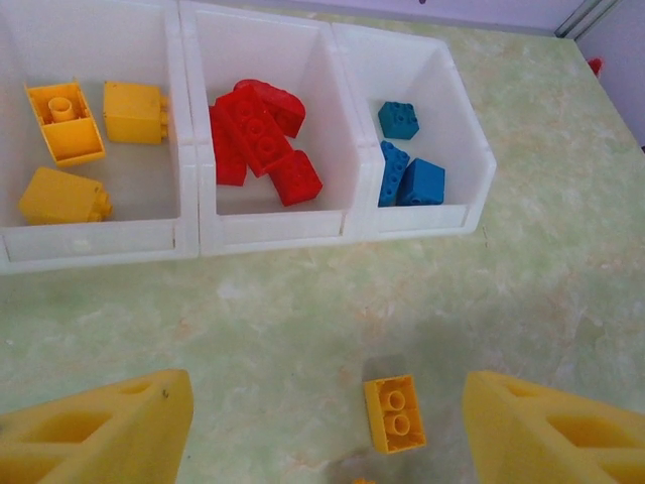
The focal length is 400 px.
**TCP to the yellow lego at x=390, y=397, side/vertical/depth components? Roughly is fine.**
Right by 5cm, down by 17cm and forward by 13cm

**If we only count the gripper's forward direction, how far is the yellow-orange lego at x=135, y=108 from the fingertips? Roughly is fine.**
23cm

**Report the horizontal and vertical correction that brings the gripper in line with the yellow-orange lego at x=135, y=108. Roughly is fine.**
Left by 14cm and up by 2cm

**Is the gripper pointing at the blue lego at x=399, y=125 tightly enough, meaning within 3.5cm?**
No

